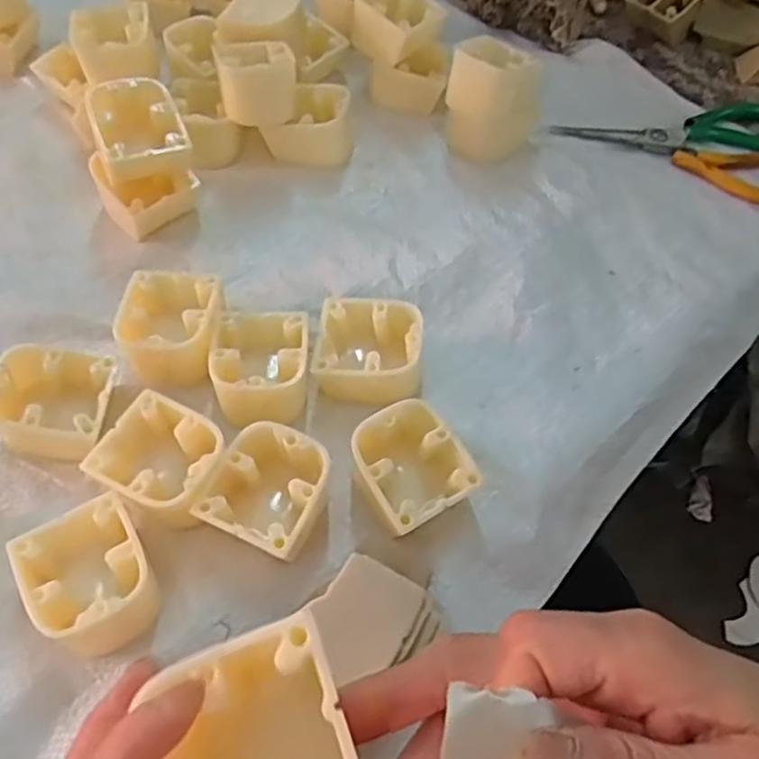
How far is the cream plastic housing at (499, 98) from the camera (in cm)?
47.7
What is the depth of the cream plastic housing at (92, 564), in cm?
30.9
